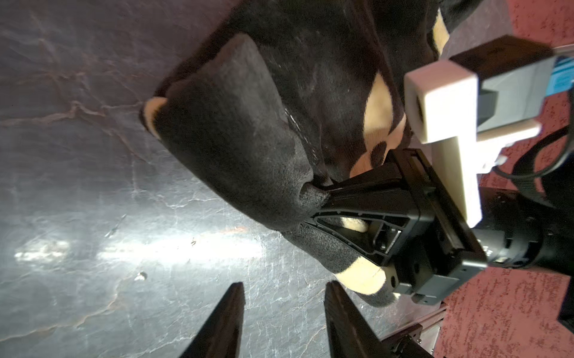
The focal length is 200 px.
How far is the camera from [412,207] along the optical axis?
12.9 cm

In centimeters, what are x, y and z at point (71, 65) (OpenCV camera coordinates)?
(-11.5, -5.6, 10.7)

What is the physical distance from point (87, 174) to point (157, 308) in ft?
0.345

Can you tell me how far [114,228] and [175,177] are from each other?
47 millimetres

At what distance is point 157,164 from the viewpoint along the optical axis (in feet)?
0.452

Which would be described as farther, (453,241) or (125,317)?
(125,317)

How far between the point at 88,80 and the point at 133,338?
0.169 m

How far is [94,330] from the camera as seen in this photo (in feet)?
0.444

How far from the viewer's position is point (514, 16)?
480 millimetres

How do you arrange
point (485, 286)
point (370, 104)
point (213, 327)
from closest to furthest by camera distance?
point (213, 327)
point (370, 104)
point (485, 286)

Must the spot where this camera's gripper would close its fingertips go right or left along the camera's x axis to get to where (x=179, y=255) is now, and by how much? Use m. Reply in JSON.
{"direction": "left", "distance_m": 0.083}

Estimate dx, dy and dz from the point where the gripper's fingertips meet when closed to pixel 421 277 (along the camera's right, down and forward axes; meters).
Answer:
(0.090, 0.011, 0.037)

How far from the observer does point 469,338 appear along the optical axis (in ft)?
1.931

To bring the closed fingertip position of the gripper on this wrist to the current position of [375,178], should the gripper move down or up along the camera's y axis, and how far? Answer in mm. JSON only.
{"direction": "up", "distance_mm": 49}

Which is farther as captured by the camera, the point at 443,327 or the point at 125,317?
the point at 443,327

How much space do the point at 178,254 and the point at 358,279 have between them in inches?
6.26

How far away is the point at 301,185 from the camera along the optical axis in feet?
0.417

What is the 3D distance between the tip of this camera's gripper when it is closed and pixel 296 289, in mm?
162

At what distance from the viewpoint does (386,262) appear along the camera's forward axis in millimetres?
164

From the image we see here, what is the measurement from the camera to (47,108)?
0.346 feet

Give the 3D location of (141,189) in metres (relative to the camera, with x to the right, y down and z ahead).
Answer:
(-0.097, 0.008, 0.135)

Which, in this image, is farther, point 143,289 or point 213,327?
point 143,289

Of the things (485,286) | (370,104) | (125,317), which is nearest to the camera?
(125,317)

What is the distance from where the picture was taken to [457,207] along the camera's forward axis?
0.125 meters

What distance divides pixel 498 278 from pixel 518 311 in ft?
0.250

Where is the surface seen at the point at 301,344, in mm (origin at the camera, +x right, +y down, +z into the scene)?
(22, 207, 265)

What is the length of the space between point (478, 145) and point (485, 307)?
76.4 cm
